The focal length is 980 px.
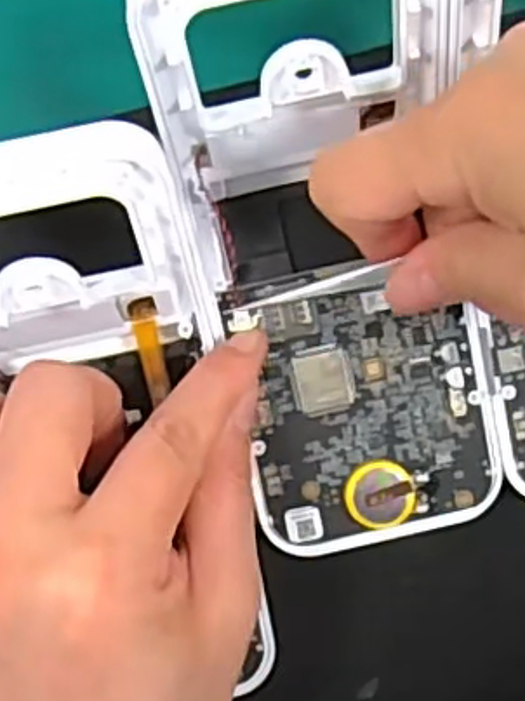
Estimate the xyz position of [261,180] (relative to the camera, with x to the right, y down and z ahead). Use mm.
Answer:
(0, -49, 282)

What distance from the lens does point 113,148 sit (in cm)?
23.0

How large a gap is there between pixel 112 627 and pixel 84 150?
4.30 inches

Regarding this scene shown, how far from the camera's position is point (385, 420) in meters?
0.286

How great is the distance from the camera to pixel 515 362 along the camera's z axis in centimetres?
28.6

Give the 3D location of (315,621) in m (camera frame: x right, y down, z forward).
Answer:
(0.016, 0.083, 0.303)

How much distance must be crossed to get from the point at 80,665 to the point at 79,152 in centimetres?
11.8

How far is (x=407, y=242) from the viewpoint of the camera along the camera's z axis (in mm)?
256

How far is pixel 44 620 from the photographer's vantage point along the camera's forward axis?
0.731 ft

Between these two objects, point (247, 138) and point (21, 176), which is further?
point (247, 138)

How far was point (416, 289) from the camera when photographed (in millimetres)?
255

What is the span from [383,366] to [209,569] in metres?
0.077

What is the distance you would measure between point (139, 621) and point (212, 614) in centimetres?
2.8

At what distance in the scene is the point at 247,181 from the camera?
11.09 inches

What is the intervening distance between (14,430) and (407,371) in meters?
0.112

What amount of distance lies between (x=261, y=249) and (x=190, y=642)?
0.109 metres

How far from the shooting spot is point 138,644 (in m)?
0.228

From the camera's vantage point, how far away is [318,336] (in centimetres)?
28.3

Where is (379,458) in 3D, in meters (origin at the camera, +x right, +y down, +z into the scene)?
(0.034, 0.032, 0.287)
